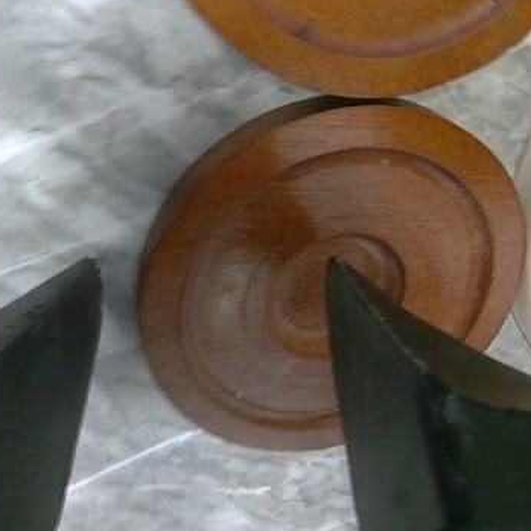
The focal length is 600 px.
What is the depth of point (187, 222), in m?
0.142
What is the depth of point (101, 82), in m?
0.134
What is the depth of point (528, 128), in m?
0.164
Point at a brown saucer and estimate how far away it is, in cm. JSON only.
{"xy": [382, 187], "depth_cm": 15.0}
